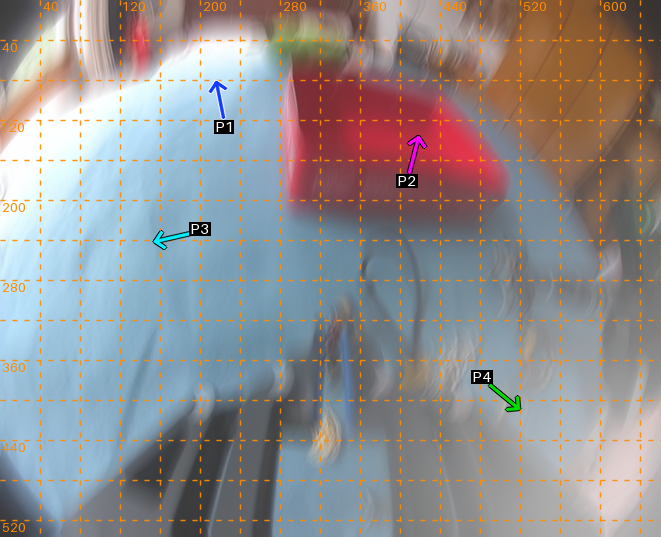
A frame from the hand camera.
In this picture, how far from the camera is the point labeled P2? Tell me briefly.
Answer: Estimated at 352 millimetres.
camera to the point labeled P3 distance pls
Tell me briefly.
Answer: Its depth is about 178 millimetres.
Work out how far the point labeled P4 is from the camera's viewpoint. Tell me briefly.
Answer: Approximately 183 millimetres.
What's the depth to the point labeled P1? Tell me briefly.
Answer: Close to 332 millimetres.
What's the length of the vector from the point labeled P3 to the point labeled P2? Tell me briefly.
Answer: I'd say 388 millimetres.
